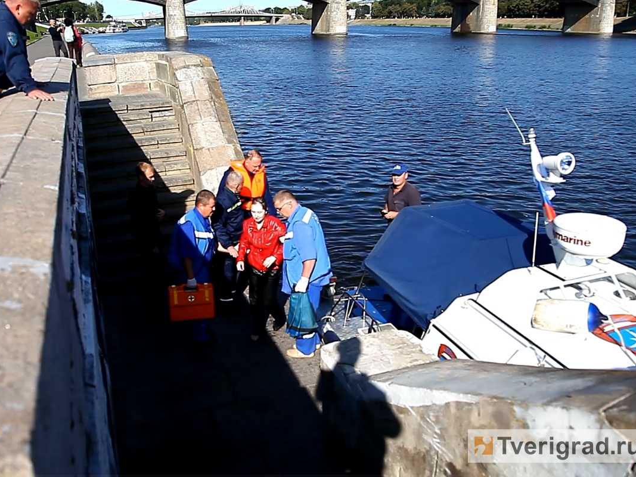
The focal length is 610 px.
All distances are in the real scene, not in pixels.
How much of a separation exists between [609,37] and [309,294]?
2861 inches

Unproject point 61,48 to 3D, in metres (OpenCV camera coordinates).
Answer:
(-7.38, -5.46, 17.30)

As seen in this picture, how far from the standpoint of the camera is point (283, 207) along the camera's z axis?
5.49m

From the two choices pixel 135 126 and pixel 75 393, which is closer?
pixel 75 393

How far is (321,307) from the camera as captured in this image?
7.49m

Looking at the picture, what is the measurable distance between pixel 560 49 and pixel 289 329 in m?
54.0

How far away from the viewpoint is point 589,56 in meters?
46.3

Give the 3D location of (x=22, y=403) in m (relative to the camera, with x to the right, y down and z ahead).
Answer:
(-0.61, 0.34, 1.24)

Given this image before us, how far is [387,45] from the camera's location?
205 ft

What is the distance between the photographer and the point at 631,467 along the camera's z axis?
2.34m

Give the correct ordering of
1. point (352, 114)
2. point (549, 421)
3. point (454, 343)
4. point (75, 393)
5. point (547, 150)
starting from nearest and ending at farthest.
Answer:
point (75, 393) → point (549, 421) → point (454, 343) → point (547, 150) → point (352, 114)

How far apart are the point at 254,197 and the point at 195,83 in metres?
3.18

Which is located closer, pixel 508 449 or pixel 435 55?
pixel 508 449

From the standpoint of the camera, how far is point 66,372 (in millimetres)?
1684

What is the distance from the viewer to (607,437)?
238 cm

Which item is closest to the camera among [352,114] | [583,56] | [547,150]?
[547,150]

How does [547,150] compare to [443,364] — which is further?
[547,150]

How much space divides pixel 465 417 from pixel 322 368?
61.6 inches

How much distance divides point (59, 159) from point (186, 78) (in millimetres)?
6661

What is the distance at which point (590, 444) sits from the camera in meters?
2.45

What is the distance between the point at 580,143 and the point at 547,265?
15.8 metres

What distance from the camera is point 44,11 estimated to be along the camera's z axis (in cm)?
7473

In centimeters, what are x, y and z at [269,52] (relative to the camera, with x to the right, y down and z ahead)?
(-428, -1645, 5382)
